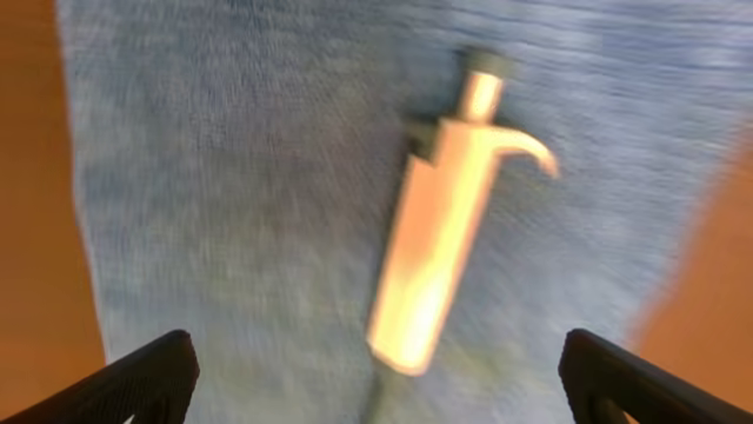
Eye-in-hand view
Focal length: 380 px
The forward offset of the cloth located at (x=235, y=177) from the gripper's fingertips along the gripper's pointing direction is 0.09 m.
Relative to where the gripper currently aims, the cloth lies 0.07 m to the left and 0.01 m up.
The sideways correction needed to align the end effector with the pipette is 0.03 m to the right.
